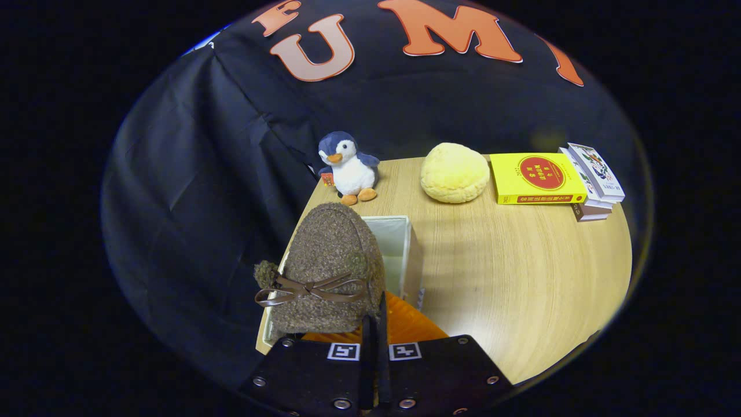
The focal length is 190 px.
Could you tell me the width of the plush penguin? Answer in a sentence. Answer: I'd say 11.9 cm.
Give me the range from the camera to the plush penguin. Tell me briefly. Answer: 48.1 cm from the camera.
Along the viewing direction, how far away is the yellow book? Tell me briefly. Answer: Estimated at 34.1 cm.
